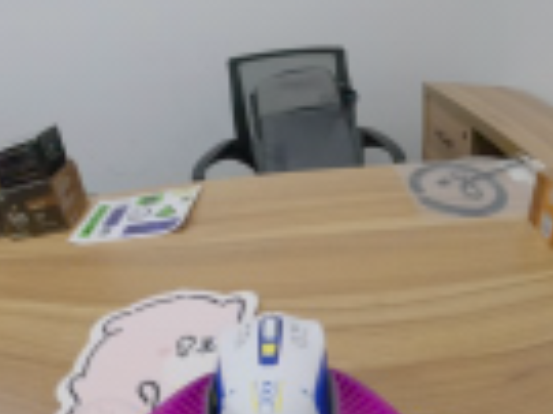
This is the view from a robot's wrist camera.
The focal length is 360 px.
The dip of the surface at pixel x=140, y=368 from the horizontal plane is 3°.
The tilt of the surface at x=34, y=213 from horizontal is 86°.
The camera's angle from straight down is 61°.
